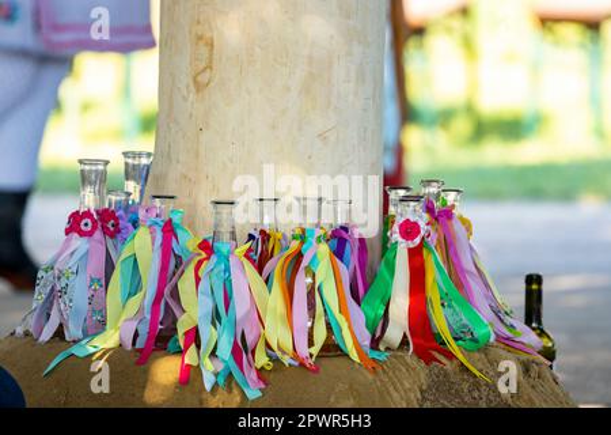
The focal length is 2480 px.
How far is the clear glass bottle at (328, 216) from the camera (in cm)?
587.9
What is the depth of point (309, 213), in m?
5.86
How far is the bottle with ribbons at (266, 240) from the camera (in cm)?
583.3
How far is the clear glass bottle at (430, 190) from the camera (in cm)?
635.1
